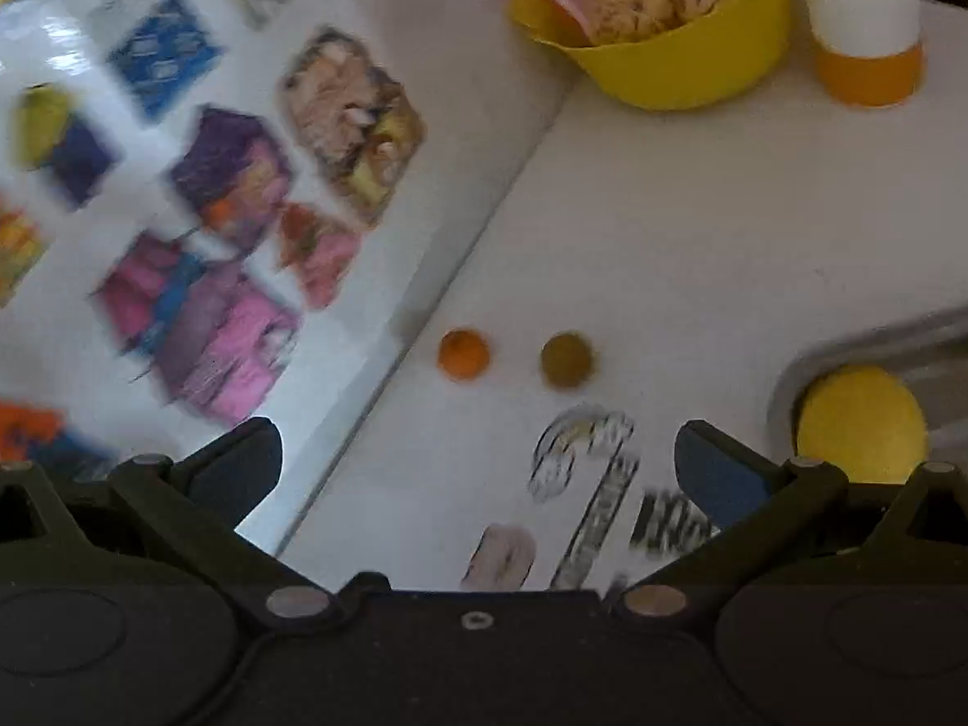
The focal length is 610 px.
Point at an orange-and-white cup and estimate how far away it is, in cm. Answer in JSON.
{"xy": [867, 20], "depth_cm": 27.6}
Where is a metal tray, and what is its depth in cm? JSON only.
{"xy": [961, 323], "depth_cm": 21.4}
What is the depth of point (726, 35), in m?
0.32
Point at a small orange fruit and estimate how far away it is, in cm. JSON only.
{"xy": [463, 353], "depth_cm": 34.3}
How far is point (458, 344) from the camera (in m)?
0.34
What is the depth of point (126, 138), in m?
0.23
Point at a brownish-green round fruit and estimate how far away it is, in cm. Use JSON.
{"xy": [568, 360], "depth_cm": 30.6}
